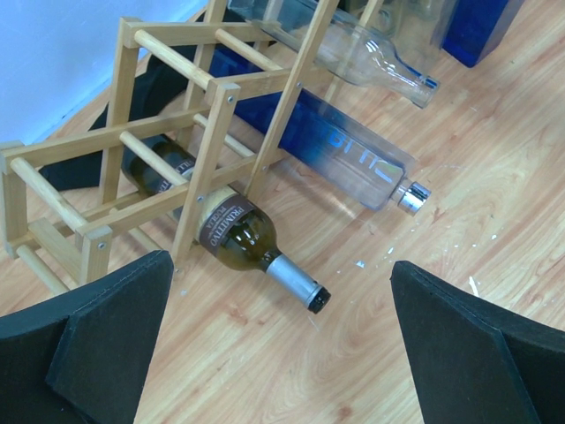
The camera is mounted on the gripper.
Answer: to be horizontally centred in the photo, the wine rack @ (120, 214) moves right.
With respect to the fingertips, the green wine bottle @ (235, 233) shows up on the left side of the frame.
